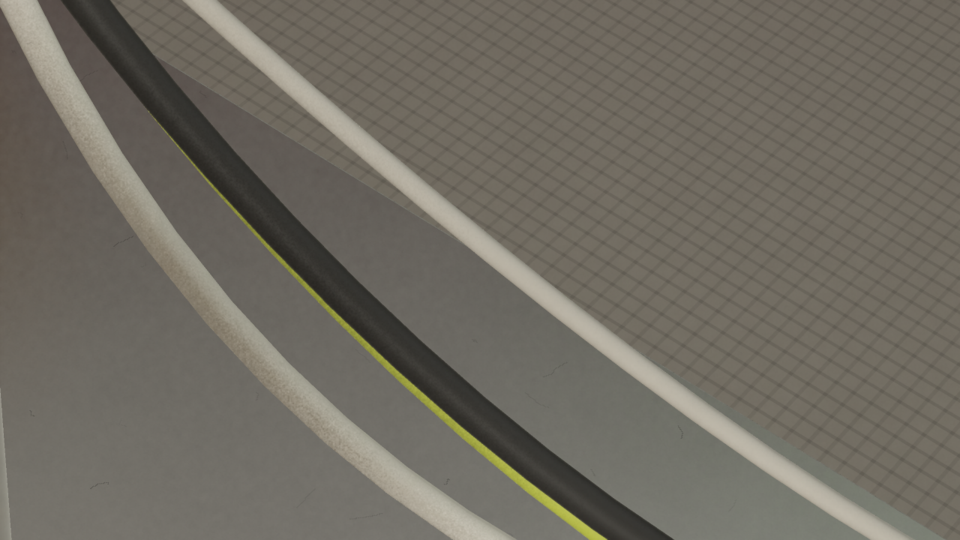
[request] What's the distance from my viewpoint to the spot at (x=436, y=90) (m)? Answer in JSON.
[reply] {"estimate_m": 2.187}
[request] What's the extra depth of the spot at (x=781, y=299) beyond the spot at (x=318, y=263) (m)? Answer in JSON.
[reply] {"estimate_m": 1.471}
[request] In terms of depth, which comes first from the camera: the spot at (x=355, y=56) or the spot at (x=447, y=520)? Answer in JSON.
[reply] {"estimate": "spot at (x=447, y=520)"}
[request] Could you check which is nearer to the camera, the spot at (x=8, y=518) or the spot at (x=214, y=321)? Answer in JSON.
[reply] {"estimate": "spot at (x=214, y=321)"}
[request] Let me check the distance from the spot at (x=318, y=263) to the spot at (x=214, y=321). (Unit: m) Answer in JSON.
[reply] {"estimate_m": 0.039}
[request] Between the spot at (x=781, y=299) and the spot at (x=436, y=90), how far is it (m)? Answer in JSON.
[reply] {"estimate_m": 0.325}
